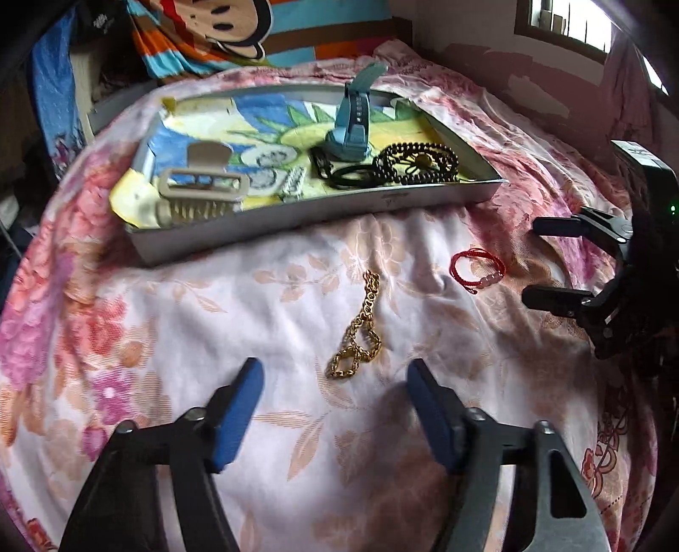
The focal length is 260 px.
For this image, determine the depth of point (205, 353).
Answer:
117 mm
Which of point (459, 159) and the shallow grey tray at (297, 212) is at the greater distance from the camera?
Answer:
point (459, 159)
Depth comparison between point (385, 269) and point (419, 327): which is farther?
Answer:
point (385, 269)
